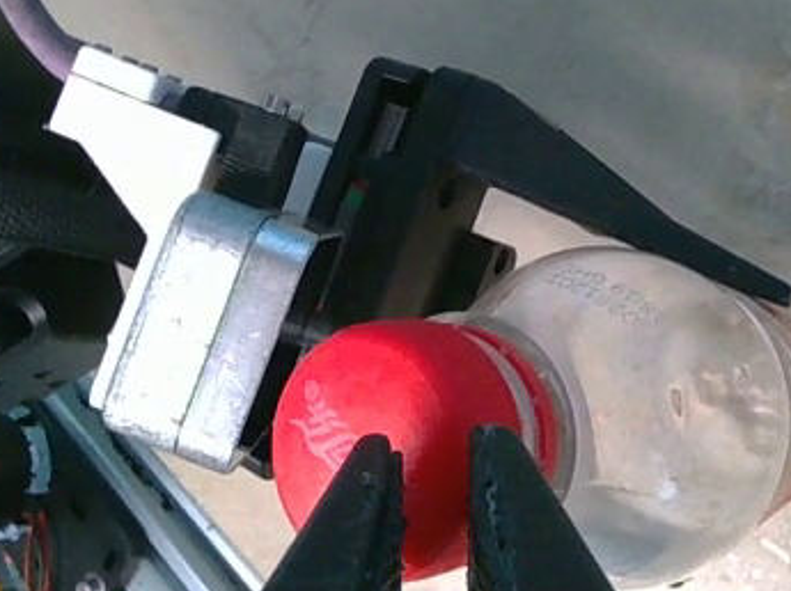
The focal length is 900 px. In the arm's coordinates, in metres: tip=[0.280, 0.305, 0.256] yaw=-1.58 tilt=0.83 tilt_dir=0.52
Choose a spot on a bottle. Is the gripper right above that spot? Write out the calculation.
Bottle: at (670, 402)
Going straight down, the gripper lands at: (445, 477)
Gap right in the image ≈ 0.004 m
Gap up in the image ≈ 0.005 m
Image right, in the arm's axes = (cos(yaw), sin(yaw)) = (cos(-1.58), sin(-1.58)) = (-0.009, -1.000)
Image up, in the arm's axes = (-sin(yaw), cos(yaw)) = (1.000, -0.009)
Move = gap right × image right + gap up × image up = 0.004 × (-0.009, -1.000) + 0.005 × (1.000, -0.009) = (0.005, -0.004) m
Target = tip + move = (0.280, 0.305) + (0.005, -0.004) = (0.285, 0.301) m
Length of the move = √(0.005² + (-0.004)²) = 0.006 m
Lined up (within 0.02 m)? 0.006 < 0.02, so yes
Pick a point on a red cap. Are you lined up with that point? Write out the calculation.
Red cap: at (416, 383)
Going straight down, the gripper lands at: (445, 477)
Gap right in the image ≈ -0.003 m
Gap up in the image ≈ 0.010 m
Image right, in the arm's axes = (cos(yaw), sin(yaw)) = (cos(-1.58), sin(-1.58)) = (-0.009, -1.000)
Image up, in the arm's axes = (-sin(yaw), cos(yaw)) = (1.000, -0.009)
Move = gap right × image right + gap up × image up = -0.003 × (-0.009, -1.000) + 0.010 × (1.000, -0.009) = (0.010, 0.003) m
Target = tip + move = (0.280, 0.305) + (0.010, 0.003) = (0.290, 0.308) m
Length of the move = √(0.010² + 0.003²) = 0.010 m
Lined up (within 0.02 m)? 0.010 < 0.02, so yes
